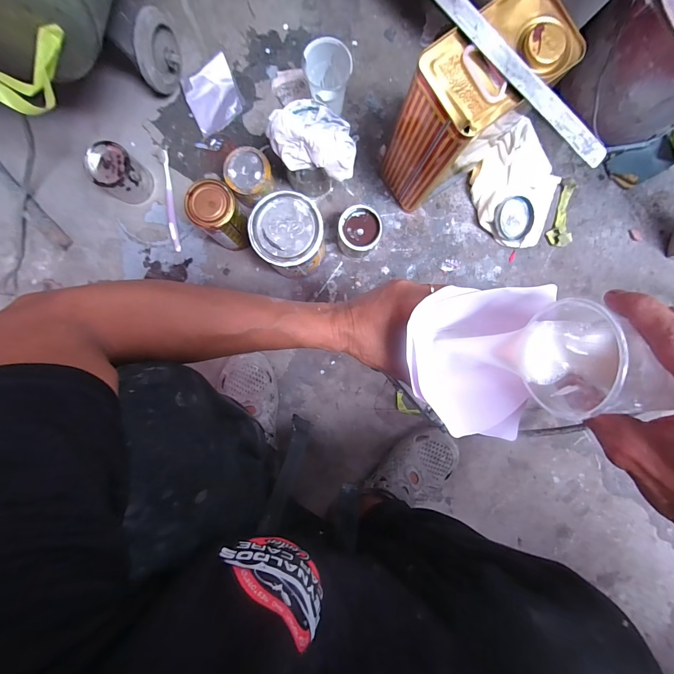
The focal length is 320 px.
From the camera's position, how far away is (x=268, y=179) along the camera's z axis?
1.729ft

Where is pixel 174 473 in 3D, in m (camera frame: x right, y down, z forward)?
(-0.096, 0.080, 0.187)

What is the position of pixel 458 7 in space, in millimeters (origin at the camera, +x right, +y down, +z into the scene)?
(128, -347, 334)

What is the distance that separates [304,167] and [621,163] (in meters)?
0.605

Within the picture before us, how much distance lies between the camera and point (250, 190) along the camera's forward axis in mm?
524

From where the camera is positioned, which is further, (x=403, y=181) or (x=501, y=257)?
(x=501, y=257)

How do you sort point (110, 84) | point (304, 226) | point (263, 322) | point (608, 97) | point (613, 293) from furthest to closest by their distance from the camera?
point (110, 84)
point (608, 97)
point (304, 226)
point (263, 322)
point (613, 293)

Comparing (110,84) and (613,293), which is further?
(110,84)

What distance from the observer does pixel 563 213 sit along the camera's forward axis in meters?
0.606

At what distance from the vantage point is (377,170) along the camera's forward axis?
23.50 inches

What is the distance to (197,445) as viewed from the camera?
200mm

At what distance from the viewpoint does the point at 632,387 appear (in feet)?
0.575

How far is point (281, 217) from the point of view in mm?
462

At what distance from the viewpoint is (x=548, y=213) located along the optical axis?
23.68 inches

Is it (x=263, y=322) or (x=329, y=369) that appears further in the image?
(x=329, y=369)

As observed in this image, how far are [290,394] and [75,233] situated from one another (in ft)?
1.631

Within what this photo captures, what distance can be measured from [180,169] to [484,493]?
844mm

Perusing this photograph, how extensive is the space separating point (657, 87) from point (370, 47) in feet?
1.507

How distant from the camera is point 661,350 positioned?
170 mm

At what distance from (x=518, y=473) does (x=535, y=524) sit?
4.46 inches

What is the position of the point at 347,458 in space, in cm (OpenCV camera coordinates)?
(2.0, 23.5, 61.2)

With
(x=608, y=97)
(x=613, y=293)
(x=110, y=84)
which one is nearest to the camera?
(x=613, y=293)

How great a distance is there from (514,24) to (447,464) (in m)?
0.611
